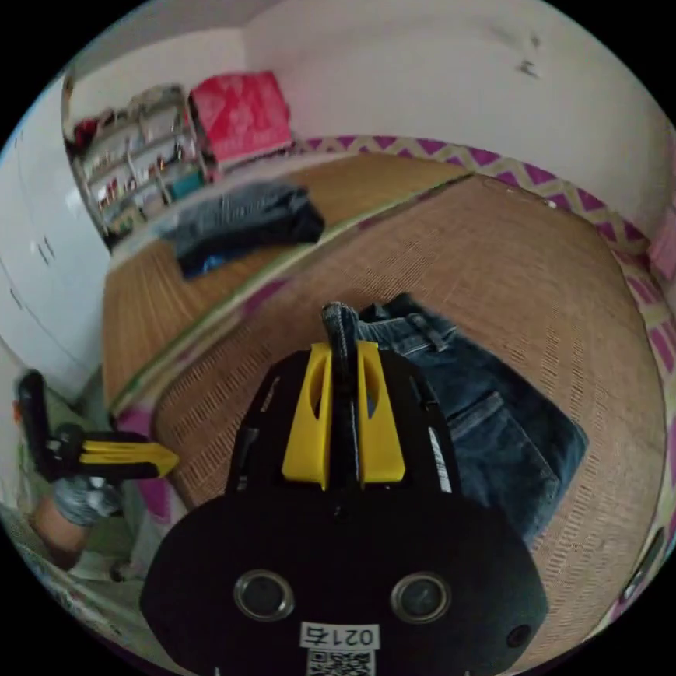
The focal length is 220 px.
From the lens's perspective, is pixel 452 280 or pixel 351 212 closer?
pixel 452 280

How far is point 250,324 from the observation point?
1.452 feet

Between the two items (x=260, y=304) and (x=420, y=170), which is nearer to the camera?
(x=260, y=304)

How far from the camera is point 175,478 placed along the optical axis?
0.871ft

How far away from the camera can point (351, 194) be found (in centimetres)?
88.3

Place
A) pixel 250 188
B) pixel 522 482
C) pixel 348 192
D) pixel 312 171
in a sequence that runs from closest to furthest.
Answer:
pixel 522 482 < pixel 250 188 < pixel 348 192 < pixel 312 171

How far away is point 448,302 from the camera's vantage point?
1.378 feet

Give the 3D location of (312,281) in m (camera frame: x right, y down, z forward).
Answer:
(-0.060, -0.129, 0.501)

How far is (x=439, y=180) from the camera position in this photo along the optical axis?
3.320 ft

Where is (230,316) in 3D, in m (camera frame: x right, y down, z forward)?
(-0.244, -0.050, 0.470)

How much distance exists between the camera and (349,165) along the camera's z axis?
1.36 metres

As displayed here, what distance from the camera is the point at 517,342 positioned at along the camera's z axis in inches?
13.42

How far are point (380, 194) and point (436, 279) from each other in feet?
2.11

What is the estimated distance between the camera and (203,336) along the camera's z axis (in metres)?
0.44

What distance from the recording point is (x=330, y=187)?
99.1 centimetres

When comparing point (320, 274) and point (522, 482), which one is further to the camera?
point (320, 274)

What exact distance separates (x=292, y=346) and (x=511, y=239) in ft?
2.61

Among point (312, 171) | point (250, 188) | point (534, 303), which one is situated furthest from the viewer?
point (312, 171)

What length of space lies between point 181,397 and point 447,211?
1.02 m

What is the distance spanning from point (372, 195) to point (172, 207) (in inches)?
87.81

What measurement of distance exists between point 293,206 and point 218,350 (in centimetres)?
41.6

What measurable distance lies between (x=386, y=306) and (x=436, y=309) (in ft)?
0.34

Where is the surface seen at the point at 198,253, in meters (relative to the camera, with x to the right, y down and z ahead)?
(-0.407, -0.244, 0.548)
